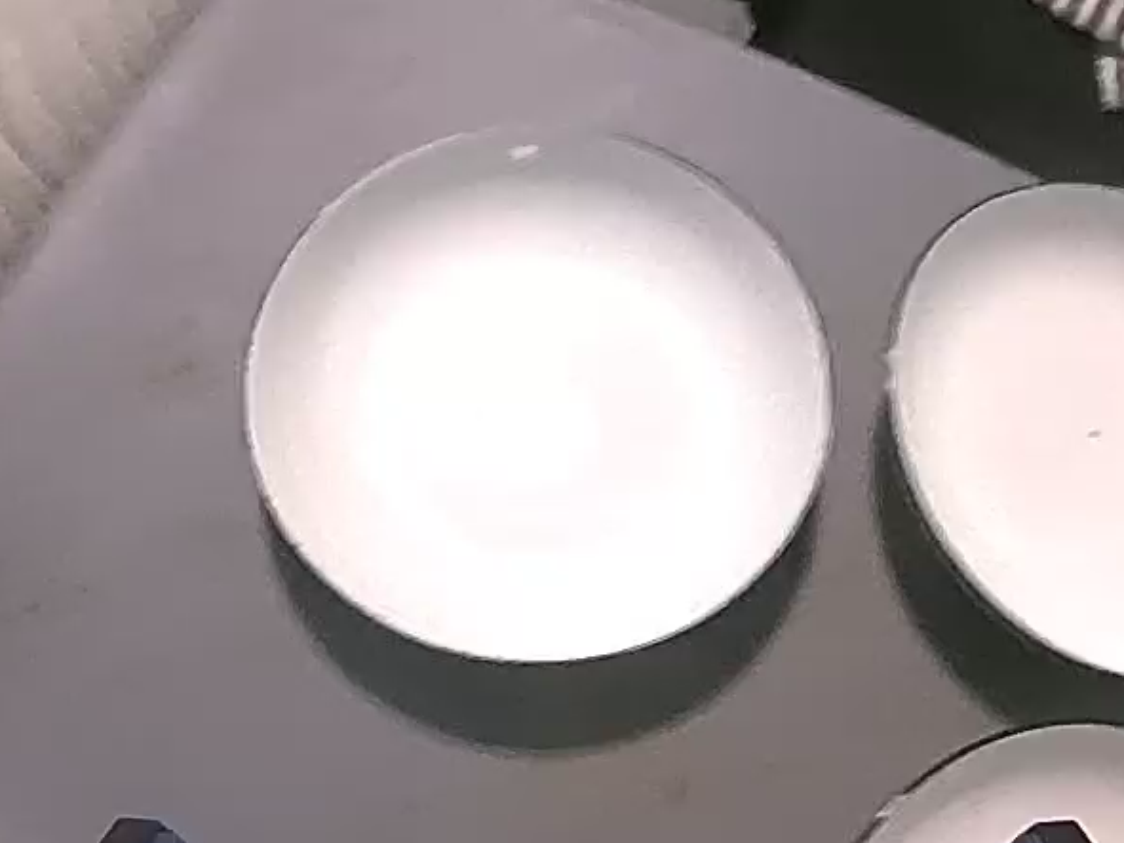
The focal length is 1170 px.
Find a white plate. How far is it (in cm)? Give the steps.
Position in the image: (541, 377)
Opposite edges: (246, 397), (828, 397)
Span in pixels = 828 − 246 = 582 px
Real span ≈ 17.3 cm
Distance = focal length × real span ÷ span in pixels = 1170 × 17.3 ÷ 582 = 34.8 cm
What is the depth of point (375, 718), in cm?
33.6
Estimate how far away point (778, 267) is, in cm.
35.2
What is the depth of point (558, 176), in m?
0.365
